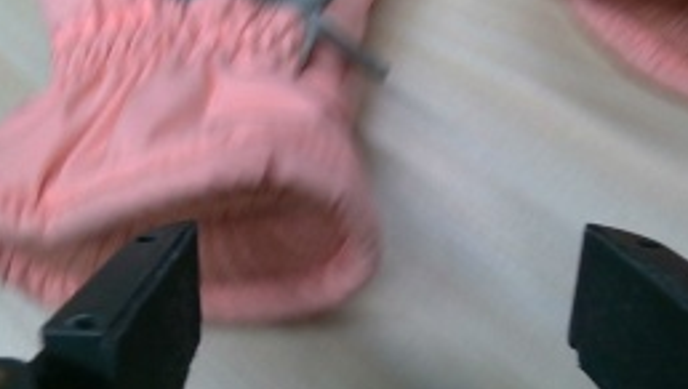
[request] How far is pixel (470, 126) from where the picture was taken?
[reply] 0.163 meters
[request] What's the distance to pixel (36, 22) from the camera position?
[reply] 0.201 meters
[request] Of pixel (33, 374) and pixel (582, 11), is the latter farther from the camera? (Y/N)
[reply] Y
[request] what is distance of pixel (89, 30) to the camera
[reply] 0.142 meters
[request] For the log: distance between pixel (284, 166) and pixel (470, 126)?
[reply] 0.066 meters
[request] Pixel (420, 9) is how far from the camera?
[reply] 0.183 meters
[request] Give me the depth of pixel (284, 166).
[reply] 0.119 meters
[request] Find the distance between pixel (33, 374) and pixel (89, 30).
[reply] 0.104 meters
